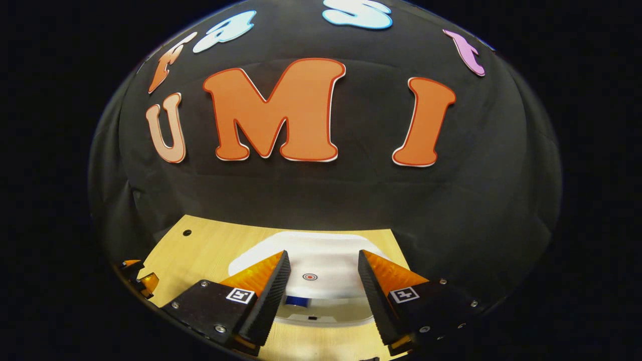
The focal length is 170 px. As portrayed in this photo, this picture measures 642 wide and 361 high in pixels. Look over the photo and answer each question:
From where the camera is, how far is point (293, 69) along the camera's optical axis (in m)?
0.22

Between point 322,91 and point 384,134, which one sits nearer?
point 322,91

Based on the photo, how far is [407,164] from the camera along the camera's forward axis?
1.198 ft

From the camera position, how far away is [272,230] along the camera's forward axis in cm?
54.2

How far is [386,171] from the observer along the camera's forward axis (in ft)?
1.24

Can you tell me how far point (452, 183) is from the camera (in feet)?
1.33

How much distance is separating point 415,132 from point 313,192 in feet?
1.02

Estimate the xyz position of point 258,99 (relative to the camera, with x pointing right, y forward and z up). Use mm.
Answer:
(-123, 253, 190)

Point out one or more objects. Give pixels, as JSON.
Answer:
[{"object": "blue pop can", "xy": [295, 300]}, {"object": "lid", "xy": [313, 263]}]

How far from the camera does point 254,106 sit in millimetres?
263

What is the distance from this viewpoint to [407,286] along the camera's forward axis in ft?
0.24

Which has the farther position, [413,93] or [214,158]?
[214,158]

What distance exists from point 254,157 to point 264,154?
31mm

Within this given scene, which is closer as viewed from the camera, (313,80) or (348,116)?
(313,80)

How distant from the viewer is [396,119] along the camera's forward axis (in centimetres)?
29.3

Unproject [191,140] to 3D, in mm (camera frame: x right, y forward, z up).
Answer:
(-345, 303, 133)

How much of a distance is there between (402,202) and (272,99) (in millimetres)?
466

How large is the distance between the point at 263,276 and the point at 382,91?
1.224ft
